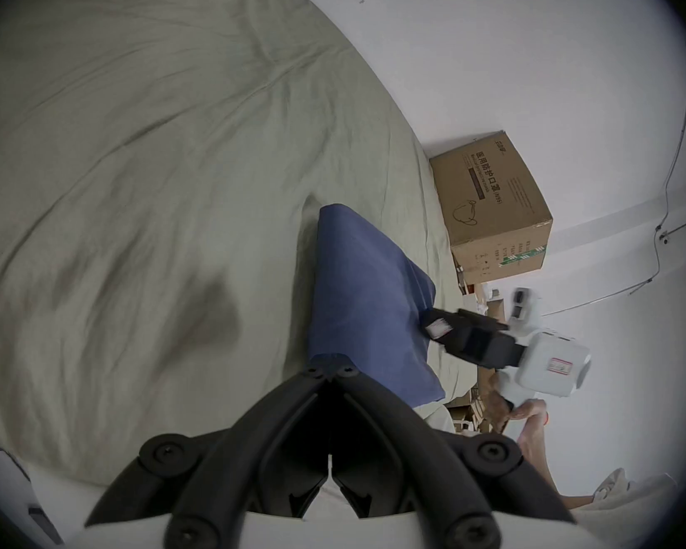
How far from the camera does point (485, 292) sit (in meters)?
1.80

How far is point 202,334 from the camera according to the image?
0.12 metres

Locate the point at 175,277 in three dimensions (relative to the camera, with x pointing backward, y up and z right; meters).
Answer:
(-0.109, -0.003, -0.092)

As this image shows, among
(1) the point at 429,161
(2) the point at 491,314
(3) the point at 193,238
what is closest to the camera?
(3) the point at 193,238

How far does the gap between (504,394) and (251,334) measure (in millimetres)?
275

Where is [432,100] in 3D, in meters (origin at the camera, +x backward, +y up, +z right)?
(-0.873, 0.811, 0.441)

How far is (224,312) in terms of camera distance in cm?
13.1

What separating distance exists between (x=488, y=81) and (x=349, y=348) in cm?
127.4

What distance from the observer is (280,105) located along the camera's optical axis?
0.21 meters

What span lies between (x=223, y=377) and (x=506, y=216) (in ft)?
3.63

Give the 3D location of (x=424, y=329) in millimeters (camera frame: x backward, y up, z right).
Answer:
(-246, -61, 88)

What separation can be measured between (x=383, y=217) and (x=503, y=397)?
0.31m

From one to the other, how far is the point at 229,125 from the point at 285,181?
0.07 metres

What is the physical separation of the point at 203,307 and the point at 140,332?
40 millimetres

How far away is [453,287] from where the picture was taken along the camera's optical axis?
2.668ft

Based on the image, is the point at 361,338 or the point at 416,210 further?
the point at 416,210

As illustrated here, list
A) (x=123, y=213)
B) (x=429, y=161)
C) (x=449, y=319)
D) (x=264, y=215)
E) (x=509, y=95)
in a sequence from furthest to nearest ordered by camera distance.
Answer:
1. (x=429, y=161)
2. (x=509, y=95)
3. (x=449, y=319)
4. (x=264, y=215)
5. (x=123, y=213)

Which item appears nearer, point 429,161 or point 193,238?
point 193,238

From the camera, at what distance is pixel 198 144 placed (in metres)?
0.13

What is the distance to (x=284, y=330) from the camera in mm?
167

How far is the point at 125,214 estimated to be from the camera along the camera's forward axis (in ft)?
0.28

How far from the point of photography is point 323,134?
26.8cm

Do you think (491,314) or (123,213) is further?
(491,314)
